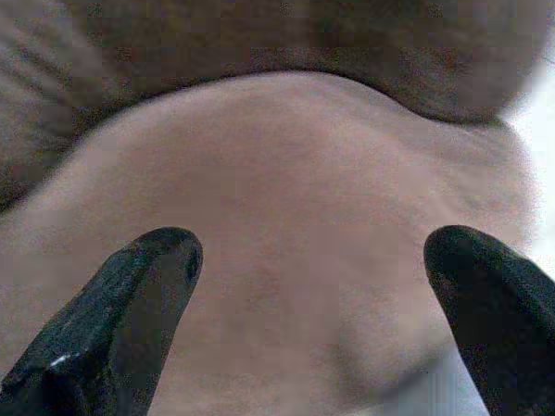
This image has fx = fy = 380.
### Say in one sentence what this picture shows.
A close-up of a smooth, rounded, pinkish-brown surface below a darker brown form, with two black gripper fingers reaching in from the bottom corners.

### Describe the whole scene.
A soft-looking, pinkish-brown surface fills most of the view, with a darker brown, creased form along the top. Two dark gripper fingers come in from the lower left and lower right, and a bright, pale area shows at the right edge. The image is blurry, so it isn't clear exactly what the brown objects are.

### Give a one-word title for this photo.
Closeup

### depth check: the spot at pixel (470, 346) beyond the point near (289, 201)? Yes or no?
No

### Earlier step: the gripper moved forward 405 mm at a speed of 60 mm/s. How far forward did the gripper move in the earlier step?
405 mm

